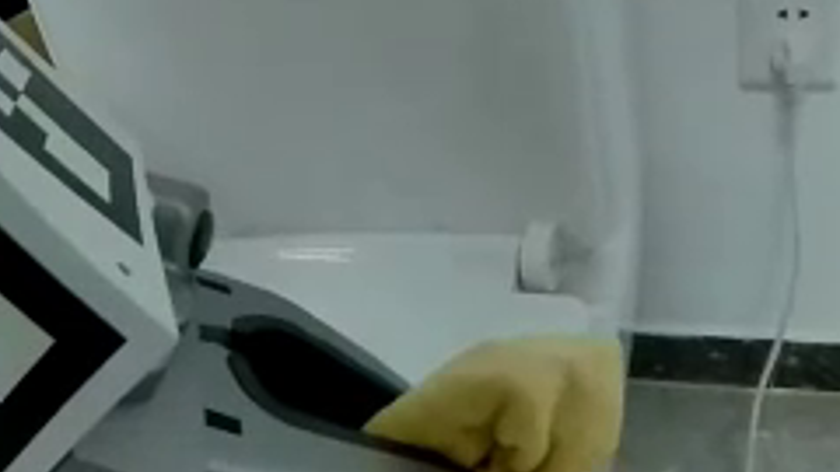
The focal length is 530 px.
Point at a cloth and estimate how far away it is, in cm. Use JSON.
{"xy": [526, 414], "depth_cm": 15.3}
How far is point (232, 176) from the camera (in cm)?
32.2
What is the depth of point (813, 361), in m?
0.575
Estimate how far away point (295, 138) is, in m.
0.286
